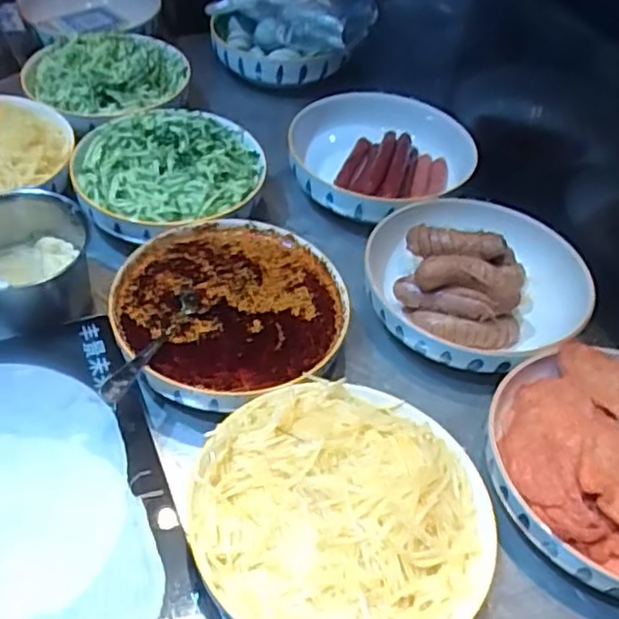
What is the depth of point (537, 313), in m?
0.657
